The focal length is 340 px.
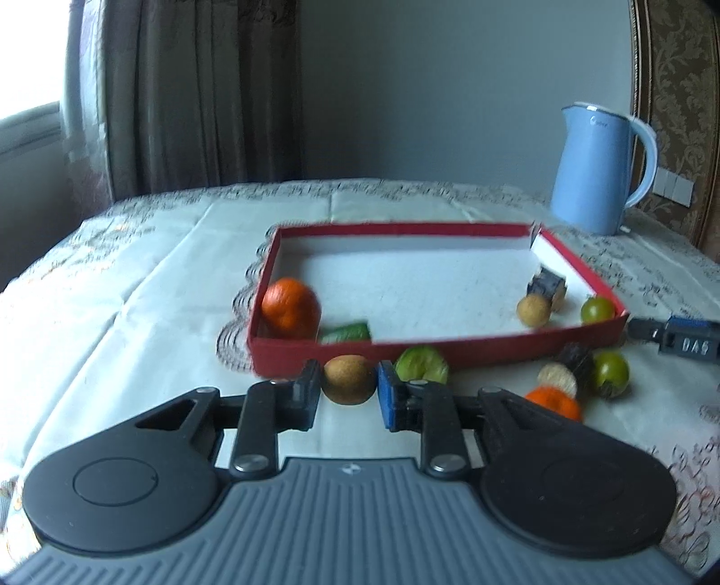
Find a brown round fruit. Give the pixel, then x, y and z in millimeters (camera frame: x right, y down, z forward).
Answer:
(533, 309), at (150, 20, 250)

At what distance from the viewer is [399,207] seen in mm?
519

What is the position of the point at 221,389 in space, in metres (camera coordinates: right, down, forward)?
(-0.087, 0.069, 0.204)

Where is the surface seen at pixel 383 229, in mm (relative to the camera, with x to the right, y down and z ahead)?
(34, -62, 364)

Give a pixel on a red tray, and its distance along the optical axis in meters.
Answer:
(288, 356), 0.202 meters

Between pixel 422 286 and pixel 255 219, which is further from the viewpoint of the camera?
pixel 255 219

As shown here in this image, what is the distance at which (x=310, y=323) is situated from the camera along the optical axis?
0.229 m

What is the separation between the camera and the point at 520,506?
0.144 ft

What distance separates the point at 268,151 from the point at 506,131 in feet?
2.896

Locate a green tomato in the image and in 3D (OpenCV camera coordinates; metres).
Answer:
[597,308], at (0.216, 0.020, 0.238)

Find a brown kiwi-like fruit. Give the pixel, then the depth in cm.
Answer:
[349, 379], 13.2 cm

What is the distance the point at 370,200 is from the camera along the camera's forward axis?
21.32 inches

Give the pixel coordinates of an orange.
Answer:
(554,402)

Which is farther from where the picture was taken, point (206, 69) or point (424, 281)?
point (206, 69)

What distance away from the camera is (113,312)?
0.267 m

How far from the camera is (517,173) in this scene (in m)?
1.102

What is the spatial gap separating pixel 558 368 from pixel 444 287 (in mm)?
148

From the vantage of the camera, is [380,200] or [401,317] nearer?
[401,317]

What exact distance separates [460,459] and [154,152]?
0.839 metres

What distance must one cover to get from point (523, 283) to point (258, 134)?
1.099m

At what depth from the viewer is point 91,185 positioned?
0.586 meters

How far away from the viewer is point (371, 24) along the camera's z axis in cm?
97.8
